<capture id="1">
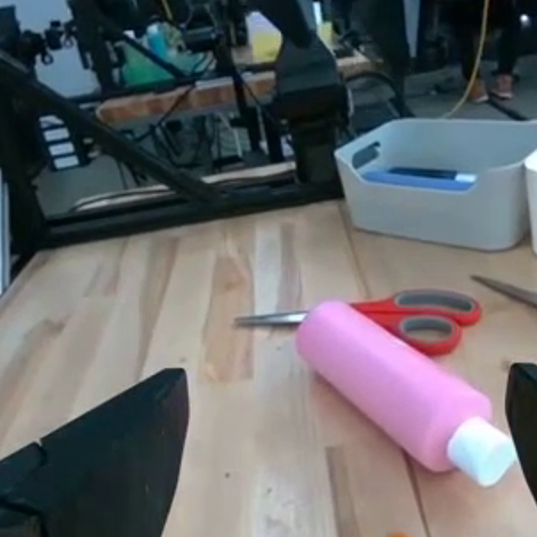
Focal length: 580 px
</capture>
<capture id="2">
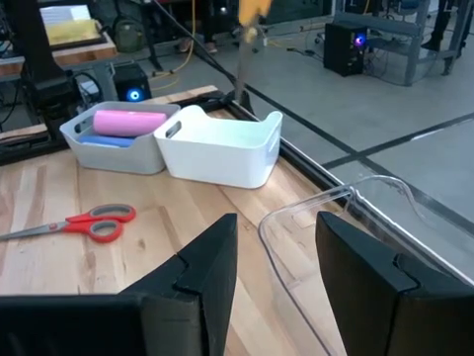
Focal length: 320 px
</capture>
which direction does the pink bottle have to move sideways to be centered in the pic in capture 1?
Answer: left
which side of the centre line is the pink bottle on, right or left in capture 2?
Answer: left
